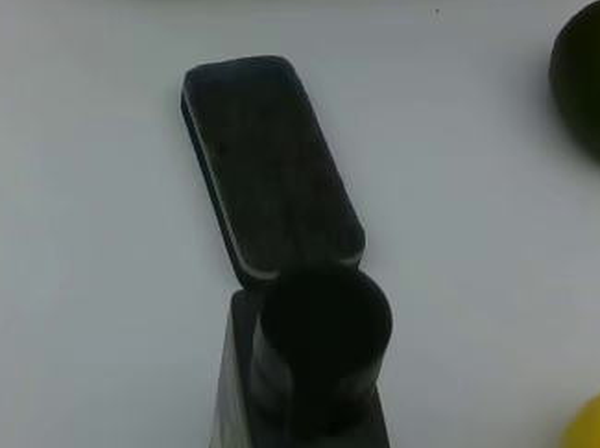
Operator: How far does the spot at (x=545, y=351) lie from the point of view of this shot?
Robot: 43.5 centimeters
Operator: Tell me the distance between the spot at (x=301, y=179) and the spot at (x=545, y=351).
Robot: 11.4 centimeters
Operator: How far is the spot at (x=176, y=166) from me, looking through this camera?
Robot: 46.8 centimeters
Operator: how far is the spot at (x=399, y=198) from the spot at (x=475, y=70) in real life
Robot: 8.7 centimeters
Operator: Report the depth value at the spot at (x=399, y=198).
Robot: 47.3 centimeters
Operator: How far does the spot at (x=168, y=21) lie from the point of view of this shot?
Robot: 52.0 centimeters
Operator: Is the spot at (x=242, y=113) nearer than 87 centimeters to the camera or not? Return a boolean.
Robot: true
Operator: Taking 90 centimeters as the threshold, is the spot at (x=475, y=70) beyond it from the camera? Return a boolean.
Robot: false
